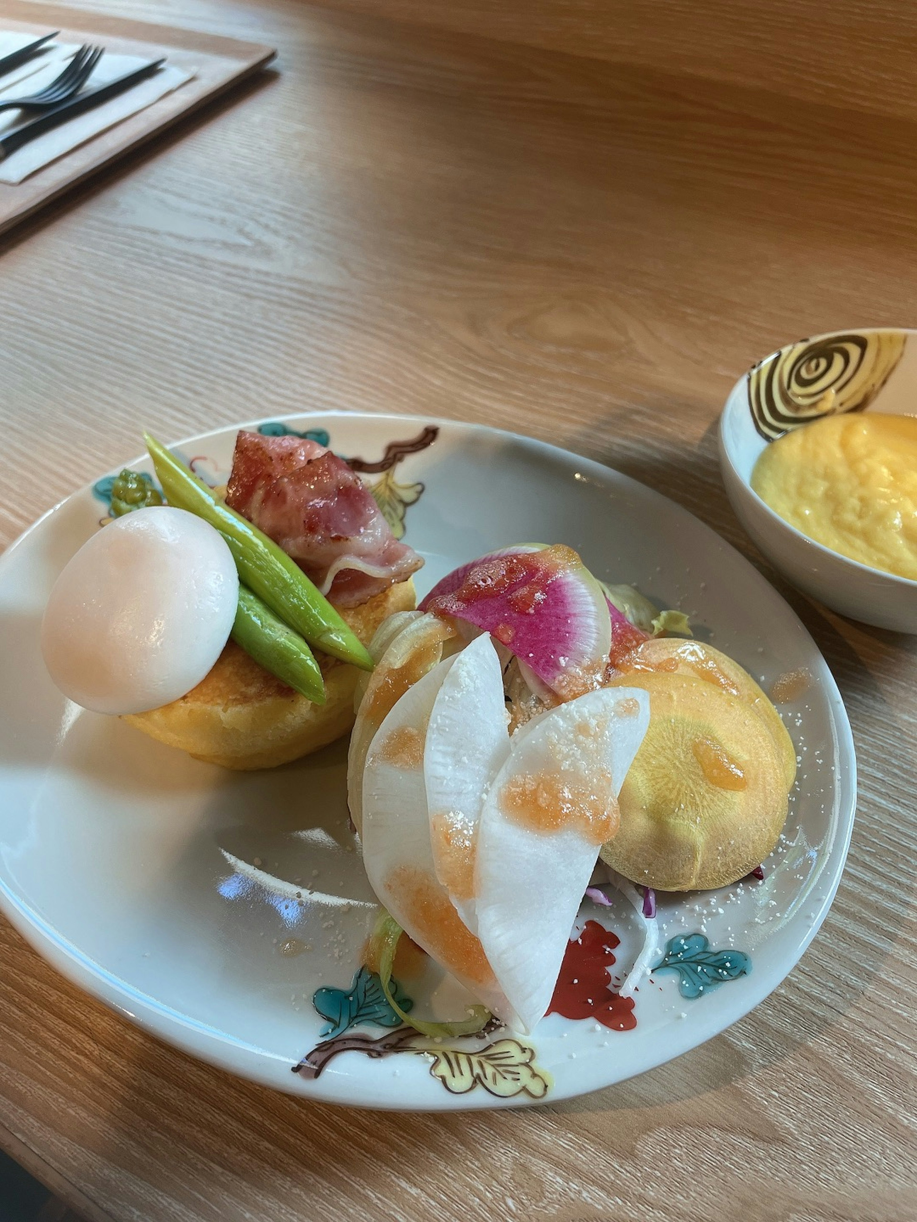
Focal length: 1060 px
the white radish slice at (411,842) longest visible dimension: 0.067 m
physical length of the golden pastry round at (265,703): 0.069 m
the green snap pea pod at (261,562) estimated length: 0.082 m
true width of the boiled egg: 0.040 m
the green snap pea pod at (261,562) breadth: 0.013 m
